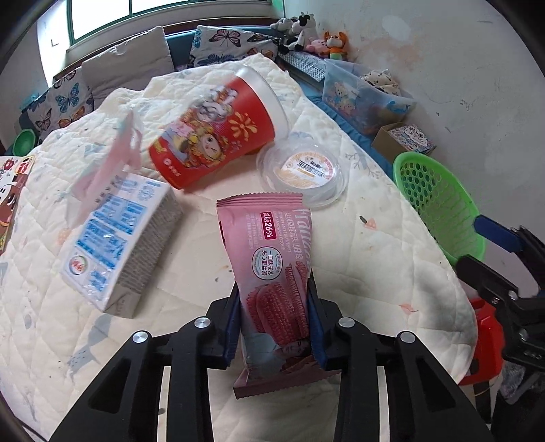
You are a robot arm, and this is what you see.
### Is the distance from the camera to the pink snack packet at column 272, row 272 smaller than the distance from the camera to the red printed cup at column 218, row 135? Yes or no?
Yes

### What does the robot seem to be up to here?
The gripper seems to be picking up or setting down a pink packet.

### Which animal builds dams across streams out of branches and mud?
Beavers build dams out of branches and mud.

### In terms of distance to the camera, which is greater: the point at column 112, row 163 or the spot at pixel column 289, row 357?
The point at column 112, row 163

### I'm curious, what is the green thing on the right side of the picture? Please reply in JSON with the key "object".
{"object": "green plastic basket"}

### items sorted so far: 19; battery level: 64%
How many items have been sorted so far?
19 items

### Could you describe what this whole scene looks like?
Several packaged items sit on a pale patterned cloth, with black gripper fingers reaching in from the bottom edge. Behind them are cushions, some soft toys and a plastic tub, and a green basket stands to the right.

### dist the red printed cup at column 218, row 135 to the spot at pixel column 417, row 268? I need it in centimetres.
22.8 cm

